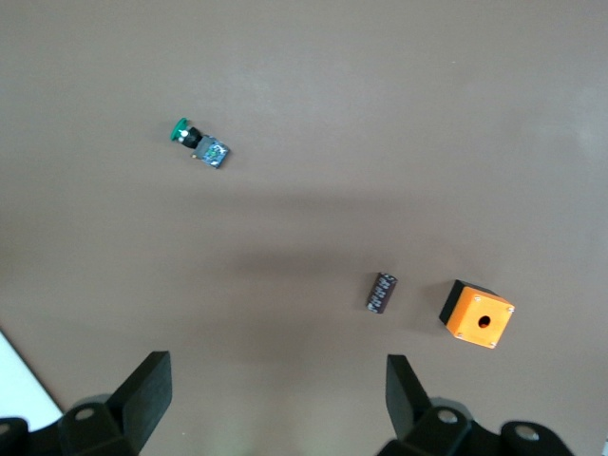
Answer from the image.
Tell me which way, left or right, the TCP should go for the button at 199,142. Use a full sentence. To line up with the button at 199,142, the gripper must shift left.
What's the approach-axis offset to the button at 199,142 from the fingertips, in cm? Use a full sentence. Along the gripper's pointing direction, the button at 199,142 lies ahead of the fingertips by 37.4 centimetres.
